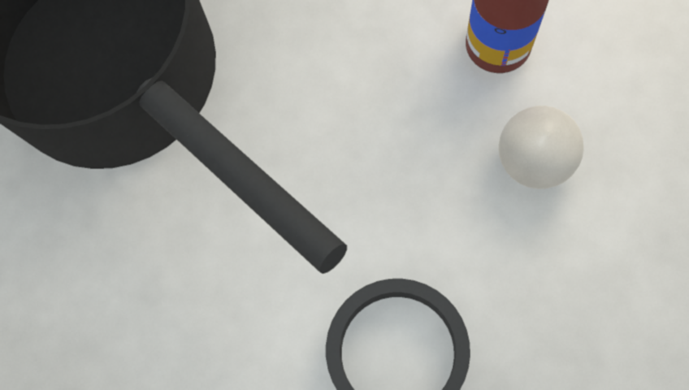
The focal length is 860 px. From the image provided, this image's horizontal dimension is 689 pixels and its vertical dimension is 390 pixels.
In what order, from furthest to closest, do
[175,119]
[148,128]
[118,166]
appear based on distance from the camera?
[118,166] > [148,128] > [175,119]

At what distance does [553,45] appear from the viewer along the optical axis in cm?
63.8

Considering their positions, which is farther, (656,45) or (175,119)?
(656,45)

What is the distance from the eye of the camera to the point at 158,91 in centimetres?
54.3

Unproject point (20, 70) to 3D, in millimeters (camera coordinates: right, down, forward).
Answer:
(-245, -94, 654)

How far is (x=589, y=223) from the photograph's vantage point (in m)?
0.602

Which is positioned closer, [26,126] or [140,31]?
[26,126]

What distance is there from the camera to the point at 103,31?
0.658 m

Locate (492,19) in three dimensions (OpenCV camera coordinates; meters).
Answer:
(0.096, -0.114, 0.559)

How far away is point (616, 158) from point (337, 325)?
0.757ft

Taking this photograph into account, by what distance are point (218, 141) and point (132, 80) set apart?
15.9 cm

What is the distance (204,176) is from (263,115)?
0.205 feet

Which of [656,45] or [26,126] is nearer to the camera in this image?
[26,126]

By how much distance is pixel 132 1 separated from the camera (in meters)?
0.664

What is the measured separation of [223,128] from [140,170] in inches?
2.66

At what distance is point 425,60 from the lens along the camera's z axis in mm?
641

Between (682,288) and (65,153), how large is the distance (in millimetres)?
433

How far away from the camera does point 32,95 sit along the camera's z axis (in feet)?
2.126

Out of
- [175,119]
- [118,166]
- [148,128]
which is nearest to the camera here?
[175,119]

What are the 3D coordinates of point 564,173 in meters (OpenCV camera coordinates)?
(0.145, -0.014, 0.570)

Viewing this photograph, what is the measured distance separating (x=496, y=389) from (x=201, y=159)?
247 mm

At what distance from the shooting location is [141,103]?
548mm

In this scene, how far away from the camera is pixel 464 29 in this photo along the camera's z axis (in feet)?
2.117
